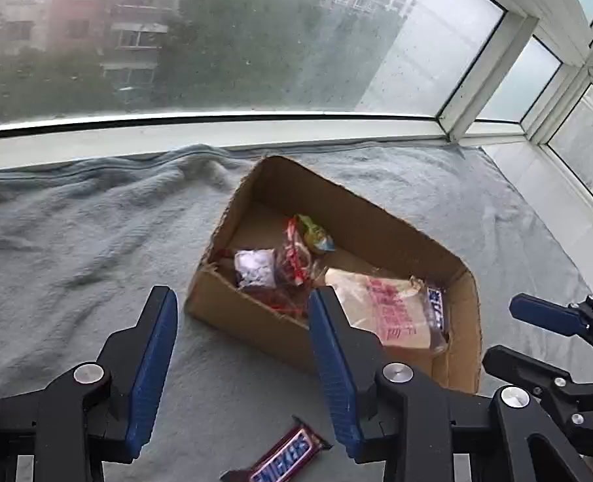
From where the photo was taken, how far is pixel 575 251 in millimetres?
786

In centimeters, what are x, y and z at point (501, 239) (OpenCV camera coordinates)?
(35.0, 0.6, 62.5)

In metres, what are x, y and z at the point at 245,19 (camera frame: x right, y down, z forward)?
(-0.047, -0.222, 0.360)

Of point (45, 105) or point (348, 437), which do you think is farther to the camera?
point (45, 105)

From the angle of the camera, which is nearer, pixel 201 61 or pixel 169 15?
pixel 169 15

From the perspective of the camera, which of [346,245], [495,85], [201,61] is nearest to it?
[201,61]

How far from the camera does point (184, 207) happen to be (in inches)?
14.59

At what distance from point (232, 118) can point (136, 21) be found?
183 mm

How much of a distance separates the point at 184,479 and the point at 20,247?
0.695 ft

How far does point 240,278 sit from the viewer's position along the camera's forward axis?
0.30 metres

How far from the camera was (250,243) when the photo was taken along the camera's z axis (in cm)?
37.4

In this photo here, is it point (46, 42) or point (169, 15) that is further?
point (169, 15)

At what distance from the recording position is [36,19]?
0.770 ft

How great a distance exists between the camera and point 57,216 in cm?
29.6

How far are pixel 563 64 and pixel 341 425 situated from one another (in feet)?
4.76

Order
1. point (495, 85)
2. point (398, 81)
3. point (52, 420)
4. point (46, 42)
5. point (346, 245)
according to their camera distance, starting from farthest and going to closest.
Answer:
point (495, 85), point (398, 81), point (346, 245), point (46, 42), point (52, 420)

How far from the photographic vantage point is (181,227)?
0.35 m

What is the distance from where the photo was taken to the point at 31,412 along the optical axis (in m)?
0.06

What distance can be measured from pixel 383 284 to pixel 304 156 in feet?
0.73

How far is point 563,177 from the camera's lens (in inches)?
46.37

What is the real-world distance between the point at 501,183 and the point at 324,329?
85.1 cm

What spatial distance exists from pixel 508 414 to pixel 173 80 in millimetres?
400

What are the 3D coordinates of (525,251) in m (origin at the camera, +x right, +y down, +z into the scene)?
(0.416, 0.031, 0.645)
